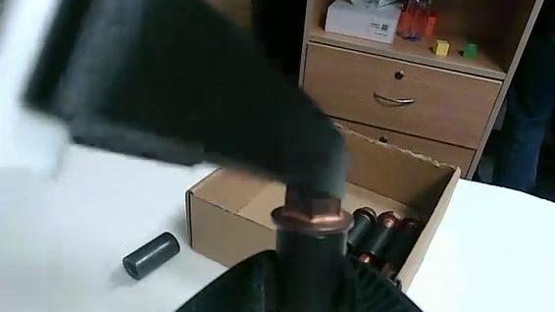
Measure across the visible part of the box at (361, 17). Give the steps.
Physical size ≈ 18.1 cm
Edges: (328, 11), (396, 24)
Apparent size = √((396 − 328)² + (24 − 11)²) = 69 px
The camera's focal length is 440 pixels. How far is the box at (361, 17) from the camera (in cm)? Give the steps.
Distance from the camera = focal length × physical size ÷ apparent size = 440 × 18.1 ÷ 69 = 115.4 cm
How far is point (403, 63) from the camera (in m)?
1.099
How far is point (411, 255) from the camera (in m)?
0.263
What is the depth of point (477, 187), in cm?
43.9
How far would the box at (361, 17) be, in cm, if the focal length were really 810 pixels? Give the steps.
Distance from the camera = focal length × physical size ÷ apparent size = 810 × 18.1 ÷ 69 = 212.5 cm
